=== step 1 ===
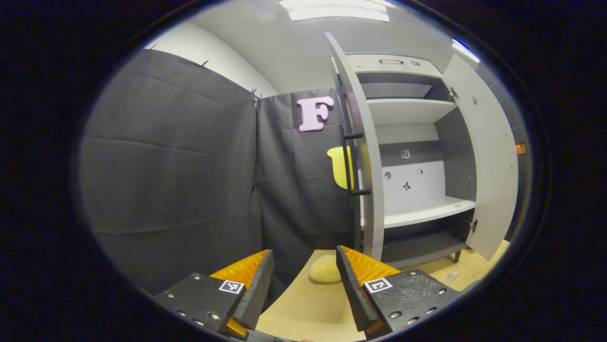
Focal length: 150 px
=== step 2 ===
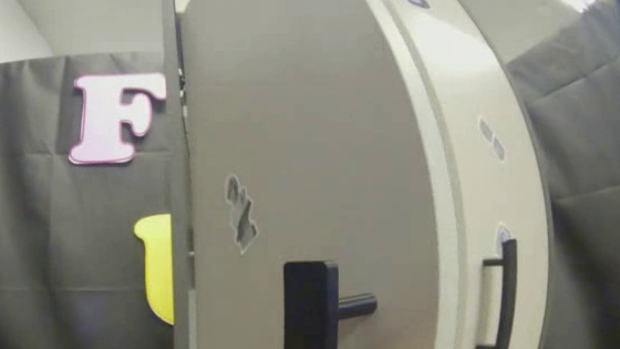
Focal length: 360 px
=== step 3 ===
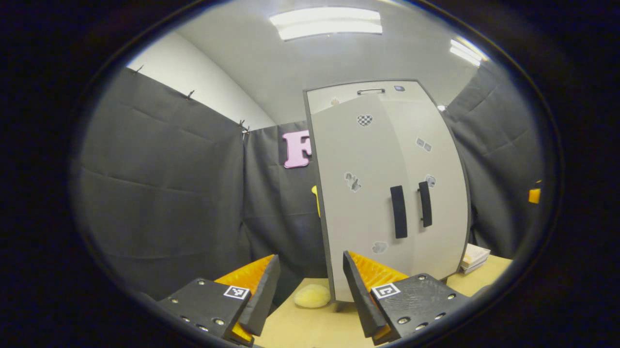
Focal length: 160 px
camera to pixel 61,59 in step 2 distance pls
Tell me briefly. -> The depth is 92.7 centimeters.
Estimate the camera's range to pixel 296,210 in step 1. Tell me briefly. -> Roughly 99.7 centimeters.
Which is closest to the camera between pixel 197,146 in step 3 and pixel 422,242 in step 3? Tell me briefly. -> Pixel 422,242 in step 3.
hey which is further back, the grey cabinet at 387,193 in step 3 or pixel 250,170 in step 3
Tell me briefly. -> That's pixel 250,170 in step 3.
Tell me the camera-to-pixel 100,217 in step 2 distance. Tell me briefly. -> Its depth is about 76.3 centimeters.
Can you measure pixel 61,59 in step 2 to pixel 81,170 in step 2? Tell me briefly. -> They're about 51.3 centimeters apart.
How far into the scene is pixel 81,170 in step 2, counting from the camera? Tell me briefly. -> 79.4 centimeters.
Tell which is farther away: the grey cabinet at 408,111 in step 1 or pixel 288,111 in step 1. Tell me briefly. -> Pixel 288,111 in step 1 is more distant.
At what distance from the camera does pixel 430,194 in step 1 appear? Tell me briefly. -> That's 56.4 centimeters.
